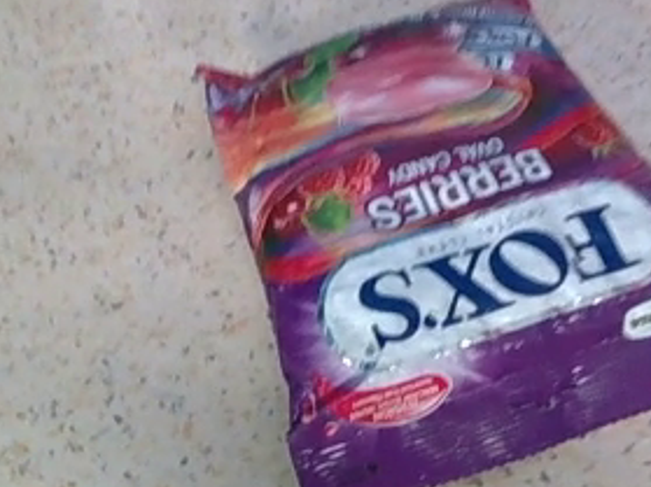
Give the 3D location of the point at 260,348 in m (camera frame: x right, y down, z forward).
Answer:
(-0.019, 0.030, 0.269)

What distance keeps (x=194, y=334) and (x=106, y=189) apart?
2.81 inches

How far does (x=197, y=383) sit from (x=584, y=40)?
19.0 centimetres

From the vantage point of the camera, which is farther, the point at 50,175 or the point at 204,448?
the point at 50,175

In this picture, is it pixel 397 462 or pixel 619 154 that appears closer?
pixel 397 462

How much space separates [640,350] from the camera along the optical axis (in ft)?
0.79

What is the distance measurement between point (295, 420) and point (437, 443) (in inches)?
1.43

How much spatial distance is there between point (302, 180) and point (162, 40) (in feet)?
0.43

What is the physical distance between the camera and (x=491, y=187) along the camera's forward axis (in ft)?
0.84

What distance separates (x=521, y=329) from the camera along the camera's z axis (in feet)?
0.78

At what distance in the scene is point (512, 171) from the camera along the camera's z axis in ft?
0.84

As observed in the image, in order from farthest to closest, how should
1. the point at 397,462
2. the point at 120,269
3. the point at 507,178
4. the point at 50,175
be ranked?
1. the point at 50,175
2. the point at 120,269
3. the point at 507,178
4. the point at 397,462

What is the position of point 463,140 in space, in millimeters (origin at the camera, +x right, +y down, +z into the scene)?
(40, -30, 265)

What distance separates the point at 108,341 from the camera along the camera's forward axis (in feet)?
0.91

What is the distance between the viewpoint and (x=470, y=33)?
299 mm

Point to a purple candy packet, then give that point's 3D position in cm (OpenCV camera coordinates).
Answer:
(484, 248), at (4.3, 0.1, 24.7)

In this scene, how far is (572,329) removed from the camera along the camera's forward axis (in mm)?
238

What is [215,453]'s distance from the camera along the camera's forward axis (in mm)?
251
